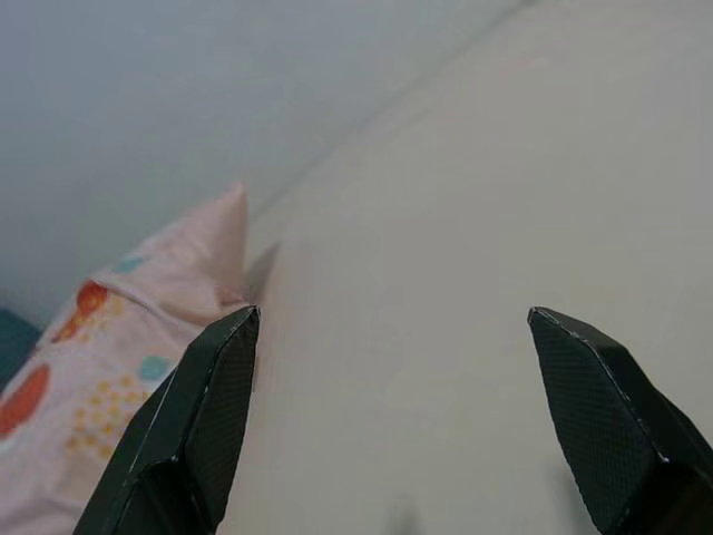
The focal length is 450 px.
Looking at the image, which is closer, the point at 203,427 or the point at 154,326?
the point at 203,427

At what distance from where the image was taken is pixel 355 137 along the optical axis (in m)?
0.953

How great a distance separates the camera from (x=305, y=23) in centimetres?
85.1

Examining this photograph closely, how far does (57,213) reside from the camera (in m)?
0.926

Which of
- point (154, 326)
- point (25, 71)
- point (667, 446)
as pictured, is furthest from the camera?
point (25, 71)

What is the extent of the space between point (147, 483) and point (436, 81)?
92.7cm

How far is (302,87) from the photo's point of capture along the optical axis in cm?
89.7

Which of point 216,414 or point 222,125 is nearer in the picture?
point 216,414

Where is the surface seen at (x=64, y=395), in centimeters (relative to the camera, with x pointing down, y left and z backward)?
(10.5, 23.2, -34.9)

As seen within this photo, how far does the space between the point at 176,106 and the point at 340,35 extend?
354mm

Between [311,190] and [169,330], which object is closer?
[169,330]

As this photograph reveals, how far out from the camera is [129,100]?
868 millimetres

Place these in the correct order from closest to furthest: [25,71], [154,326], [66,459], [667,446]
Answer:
[667,446] → [66,459] → [154,326] → [25,71]

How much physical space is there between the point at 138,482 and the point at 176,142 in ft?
3.116

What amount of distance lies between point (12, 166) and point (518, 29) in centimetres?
101.1

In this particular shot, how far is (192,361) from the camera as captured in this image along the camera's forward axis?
0.270 feet

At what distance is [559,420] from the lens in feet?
0.317

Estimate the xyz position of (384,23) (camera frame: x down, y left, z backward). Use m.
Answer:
(-0.471, -0.055, -0.871)

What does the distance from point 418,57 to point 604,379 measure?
0.942 metres

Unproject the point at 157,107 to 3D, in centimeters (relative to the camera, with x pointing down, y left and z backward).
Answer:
(-30.8, 39.6, -87.7)

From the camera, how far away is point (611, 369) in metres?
0.080

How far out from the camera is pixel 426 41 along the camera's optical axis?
89.7 cm
